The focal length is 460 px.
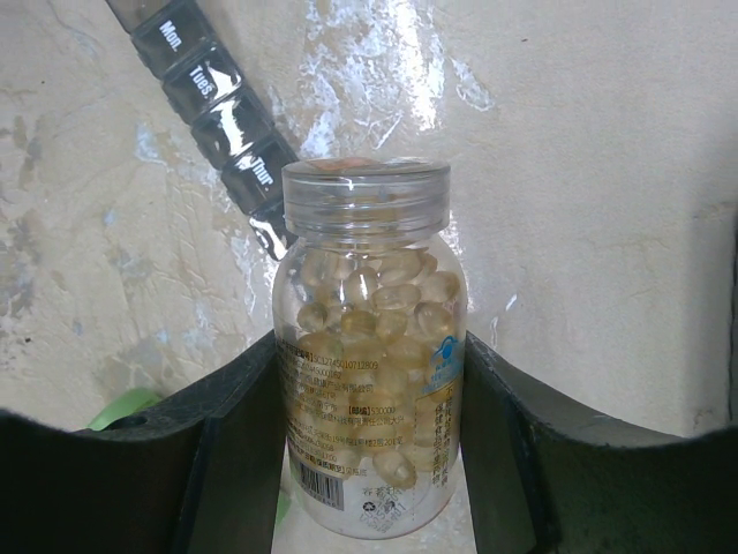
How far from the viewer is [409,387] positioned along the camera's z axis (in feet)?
0.355

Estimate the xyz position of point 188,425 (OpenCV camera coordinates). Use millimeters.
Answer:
(-30, 22, 70)

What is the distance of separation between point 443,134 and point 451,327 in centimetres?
16.4

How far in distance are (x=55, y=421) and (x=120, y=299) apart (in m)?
0.088

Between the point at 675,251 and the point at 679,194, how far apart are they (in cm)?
3.0

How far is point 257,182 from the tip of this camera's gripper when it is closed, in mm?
123

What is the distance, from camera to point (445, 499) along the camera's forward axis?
0.126 m

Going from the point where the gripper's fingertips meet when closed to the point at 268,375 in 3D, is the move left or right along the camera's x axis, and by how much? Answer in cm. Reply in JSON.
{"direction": "left", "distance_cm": 2.5}

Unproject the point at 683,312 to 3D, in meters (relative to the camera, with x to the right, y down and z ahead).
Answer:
(0.163, 0.015, 0.241)

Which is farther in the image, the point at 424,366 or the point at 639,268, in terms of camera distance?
the point at 639,268

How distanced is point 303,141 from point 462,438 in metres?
0.186

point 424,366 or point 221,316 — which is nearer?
point 424,366

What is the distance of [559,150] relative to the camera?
241 mm

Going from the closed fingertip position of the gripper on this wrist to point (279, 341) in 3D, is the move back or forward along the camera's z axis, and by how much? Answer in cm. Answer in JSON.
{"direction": "back", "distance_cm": 3.2}

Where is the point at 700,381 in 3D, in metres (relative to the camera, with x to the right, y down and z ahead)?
(0.174, 0.052, 0.242)

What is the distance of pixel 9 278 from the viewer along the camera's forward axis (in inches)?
10.65

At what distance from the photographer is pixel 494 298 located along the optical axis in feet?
0.815

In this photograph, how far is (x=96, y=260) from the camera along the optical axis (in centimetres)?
26.5

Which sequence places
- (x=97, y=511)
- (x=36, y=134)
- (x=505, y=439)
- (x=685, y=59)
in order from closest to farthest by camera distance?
(x=97, y=511) < (x=505, y=439) < (x=685, y=59) < (x=36, y=134)

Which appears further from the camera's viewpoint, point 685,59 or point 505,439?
point 685,59

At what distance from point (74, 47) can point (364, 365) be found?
0.278m

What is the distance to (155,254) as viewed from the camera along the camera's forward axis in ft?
0.861

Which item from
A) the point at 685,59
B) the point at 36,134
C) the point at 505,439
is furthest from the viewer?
the point at 36,134

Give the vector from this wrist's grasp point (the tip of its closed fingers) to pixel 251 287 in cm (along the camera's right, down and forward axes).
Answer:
(-7.1, -1.6, 10.9)

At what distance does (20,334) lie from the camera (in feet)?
0.893

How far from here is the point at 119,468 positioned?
0.049 metres

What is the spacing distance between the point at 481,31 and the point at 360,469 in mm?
230
